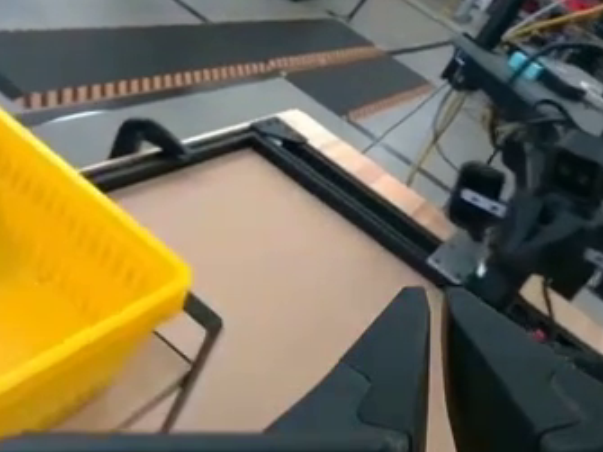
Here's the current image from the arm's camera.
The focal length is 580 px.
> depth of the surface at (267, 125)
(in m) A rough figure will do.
roughly 0.84m
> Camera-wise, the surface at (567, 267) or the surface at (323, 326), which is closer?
the surface at (567, 267)
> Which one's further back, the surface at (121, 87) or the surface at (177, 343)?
the surface at (121, 87)
